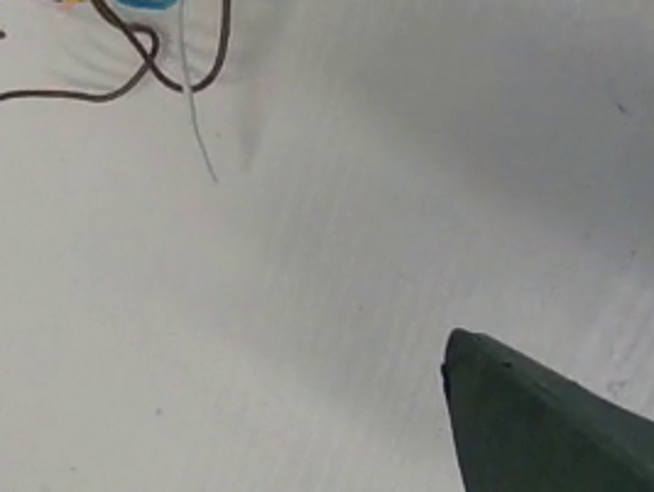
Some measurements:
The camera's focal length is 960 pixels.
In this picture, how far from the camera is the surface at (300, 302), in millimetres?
236mm
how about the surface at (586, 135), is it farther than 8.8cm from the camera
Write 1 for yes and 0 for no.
1
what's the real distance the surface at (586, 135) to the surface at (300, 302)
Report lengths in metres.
0.078m
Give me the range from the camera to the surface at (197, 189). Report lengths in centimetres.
24.5cm
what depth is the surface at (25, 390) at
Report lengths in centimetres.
29.3cm
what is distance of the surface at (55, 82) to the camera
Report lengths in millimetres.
261mm
